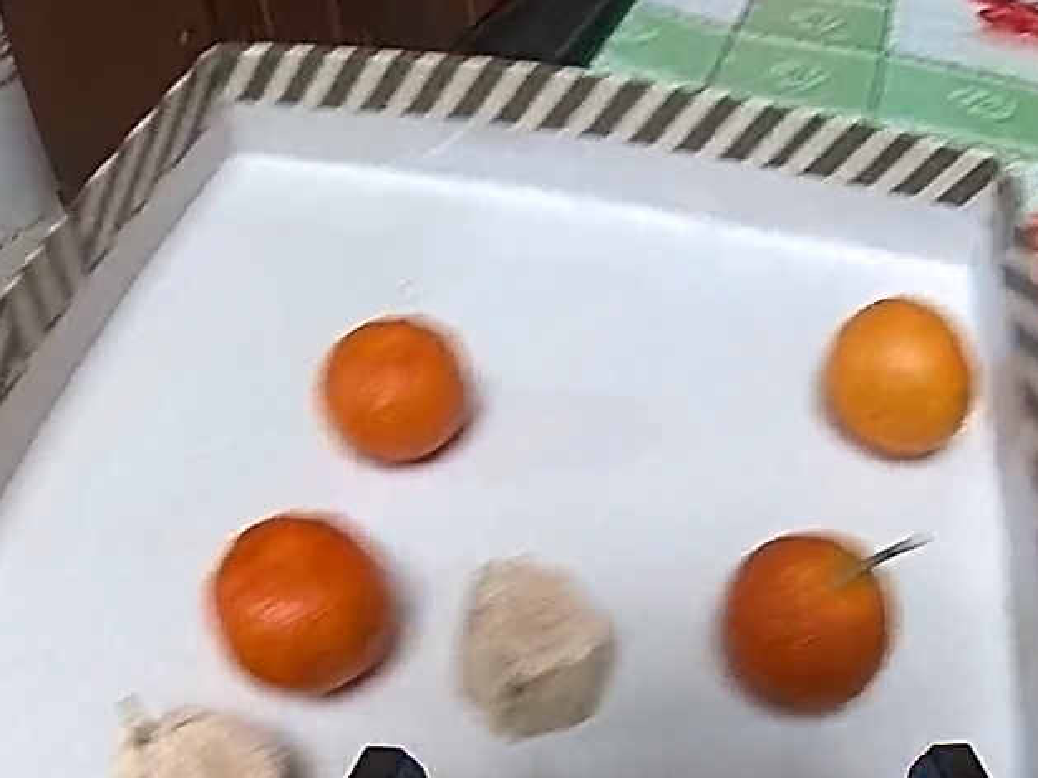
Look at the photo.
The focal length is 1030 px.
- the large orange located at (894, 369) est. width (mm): 32
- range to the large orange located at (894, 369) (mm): 207
